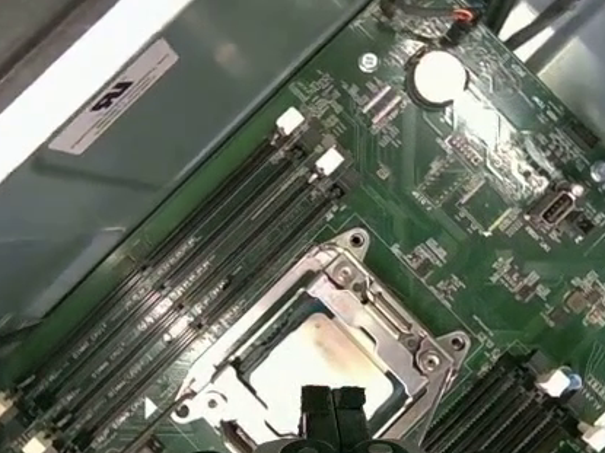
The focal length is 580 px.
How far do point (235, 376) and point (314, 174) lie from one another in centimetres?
8.1

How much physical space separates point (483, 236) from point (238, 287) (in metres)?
0.097

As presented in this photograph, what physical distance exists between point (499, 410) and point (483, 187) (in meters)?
0.085

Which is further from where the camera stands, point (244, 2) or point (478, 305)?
point (478, 305)

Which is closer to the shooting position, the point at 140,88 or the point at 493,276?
the point at 140,88

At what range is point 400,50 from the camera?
224 mm

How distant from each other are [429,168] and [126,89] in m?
0.140

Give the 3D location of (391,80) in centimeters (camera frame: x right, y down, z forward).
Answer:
(3.5, -5.7, 22.4)

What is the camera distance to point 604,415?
0.750 ft

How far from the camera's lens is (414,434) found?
22.6 cm

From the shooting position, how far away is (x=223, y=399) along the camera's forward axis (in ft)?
0.724

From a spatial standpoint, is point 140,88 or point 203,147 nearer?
point 140,88

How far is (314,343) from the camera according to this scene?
0.218 metres

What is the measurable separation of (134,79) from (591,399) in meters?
0.210

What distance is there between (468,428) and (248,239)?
0.363 ft

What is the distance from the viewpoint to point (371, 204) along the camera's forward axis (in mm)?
225

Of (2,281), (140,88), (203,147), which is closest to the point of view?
(140,88)

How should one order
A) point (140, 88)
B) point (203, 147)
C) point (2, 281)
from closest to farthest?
1. point (140, 88)
2. point (2, 281)
3. point (203, 147)

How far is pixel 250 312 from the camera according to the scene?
0.224 m

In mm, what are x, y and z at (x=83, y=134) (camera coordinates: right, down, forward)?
(-44, -19, 116)

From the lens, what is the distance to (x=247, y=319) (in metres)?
0.224

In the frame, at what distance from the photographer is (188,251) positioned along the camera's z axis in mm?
222

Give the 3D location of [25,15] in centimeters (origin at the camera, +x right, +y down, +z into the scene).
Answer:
(-3.6, -2.8, 7.3)
